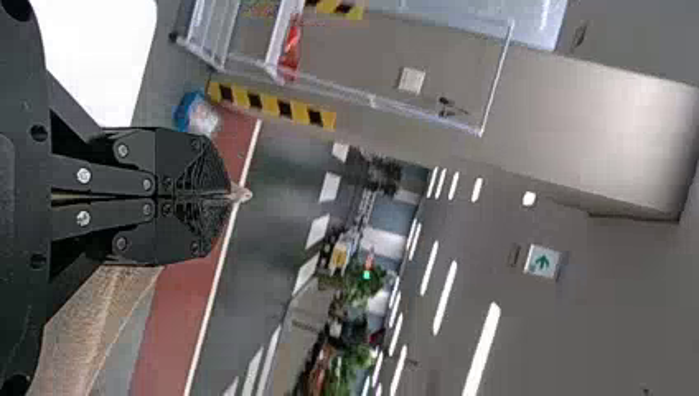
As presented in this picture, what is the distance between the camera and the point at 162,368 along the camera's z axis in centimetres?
261.7

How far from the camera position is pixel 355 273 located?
31.282 ft

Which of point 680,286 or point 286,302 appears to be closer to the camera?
point 680,286

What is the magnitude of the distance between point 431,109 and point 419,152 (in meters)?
0.282

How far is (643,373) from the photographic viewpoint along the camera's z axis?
1.784 m

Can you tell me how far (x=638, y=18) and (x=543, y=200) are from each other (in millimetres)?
1711

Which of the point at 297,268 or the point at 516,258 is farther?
the point at 297,268

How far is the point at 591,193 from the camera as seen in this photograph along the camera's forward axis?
6.188 ft

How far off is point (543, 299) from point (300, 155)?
3171mm

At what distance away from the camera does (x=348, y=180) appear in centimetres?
1010.6

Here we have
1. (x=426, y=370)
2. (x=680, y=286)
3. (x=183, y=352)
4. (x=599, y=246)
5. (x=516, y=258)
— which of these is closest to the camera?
(x=680, y=286)

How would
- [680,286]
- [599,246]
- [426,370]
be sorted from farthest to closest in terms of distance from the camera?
[426,370] → [599,246] → [680,286]

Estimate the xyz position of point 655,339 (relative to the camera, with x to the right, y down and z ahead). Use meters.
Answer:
(1.535, 0.716, 1.777)

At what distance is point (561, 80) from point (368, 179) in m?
12.630

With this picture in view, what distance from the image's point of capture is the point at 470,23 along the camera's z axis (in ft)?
6.362

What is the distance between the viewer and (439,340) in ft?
19.185

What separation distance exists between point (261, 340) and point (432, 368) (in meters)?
2.767

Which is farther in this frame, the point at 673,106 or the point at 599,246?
the point at 599,246

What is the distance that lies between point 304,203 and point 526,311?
3.437 m

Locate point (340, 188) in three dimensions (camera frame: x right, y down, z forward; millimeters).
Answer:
(-231, -191, 8969)

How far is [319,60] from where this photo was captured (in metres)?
2.054

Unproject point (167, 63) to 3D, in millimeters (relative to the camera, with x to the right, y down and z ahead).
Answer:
(-898, -655, 1746)

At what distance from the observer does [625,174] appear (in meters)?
1.853
